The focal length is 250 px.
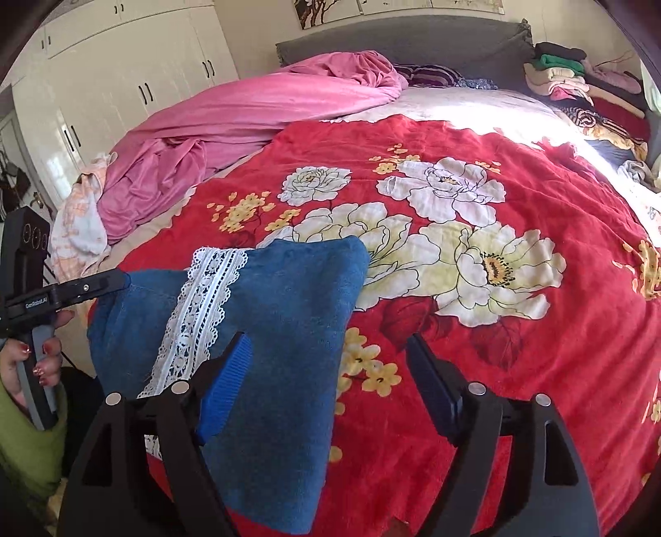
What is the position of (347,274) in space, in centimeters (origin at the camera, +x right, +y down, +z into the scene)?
(1.4, 0.2, 18.9)

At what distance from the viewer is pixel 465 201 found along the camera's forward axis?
0.861 ft

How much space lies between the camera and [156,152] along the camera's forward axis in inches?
22.02

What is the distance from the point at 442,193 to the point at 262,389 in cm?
28.5

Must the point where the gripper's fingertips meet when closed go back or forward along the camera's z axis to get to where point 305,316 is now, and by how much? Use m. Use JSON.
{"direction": "forward", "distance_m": 0.052}

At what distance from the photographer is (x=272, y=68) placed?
6.422 ft

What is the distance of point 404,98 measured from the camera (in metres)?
0.922

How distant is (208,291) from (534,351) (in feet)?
0.872

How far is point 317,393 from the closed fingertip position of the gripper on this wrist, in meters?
0.042

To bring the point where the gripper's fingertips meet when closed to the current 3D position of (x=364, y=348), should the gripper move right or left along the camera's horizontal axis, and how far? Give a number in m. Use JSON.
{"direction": "right", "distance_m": 0.024}

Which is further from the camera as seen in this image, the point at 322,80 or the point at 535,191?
the point at 322,80

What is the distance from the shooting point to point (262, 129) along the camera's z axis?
65.9cm

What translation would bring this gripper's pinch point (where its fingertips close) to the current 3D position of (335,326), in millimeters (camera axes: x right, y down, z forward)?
(4, 1, 41)

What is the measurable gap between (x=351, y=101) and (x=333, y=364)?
2.986 ft

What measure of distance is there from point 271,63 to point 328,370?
2884 millimetres

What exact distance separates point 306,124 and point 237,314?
63.3 centimetres

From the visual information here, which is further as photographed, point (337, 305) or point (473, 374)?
point (337, 305)

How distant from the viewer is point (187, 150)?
0.573 m

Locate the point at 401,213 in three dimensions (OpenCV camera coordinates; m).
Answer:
(0.082, -0.064, 0.269)

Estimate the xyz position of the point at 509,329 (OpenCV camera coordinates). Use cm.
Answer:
(12.8, 4.0, 14.2)

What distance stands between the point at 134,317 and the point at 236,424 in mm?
181

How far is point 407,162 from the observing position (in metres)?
0.346

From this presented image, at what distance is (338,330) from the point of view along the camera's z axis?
168 mm

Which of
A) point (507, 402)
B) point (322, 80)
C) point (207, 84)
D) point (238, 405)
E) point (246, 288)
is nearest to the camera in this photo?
point (507, 402)

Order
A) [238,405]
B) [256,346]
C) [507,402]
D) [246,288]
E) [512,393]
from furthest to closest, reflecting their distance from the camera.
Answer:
1. [246,288]
2. [256,346]
3. [238,405]
4. [512,393]
5. [507,402]

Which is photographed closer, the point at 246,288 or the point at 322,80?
the point at 246,288

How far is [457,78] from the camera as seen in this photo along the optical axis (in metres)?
1.158
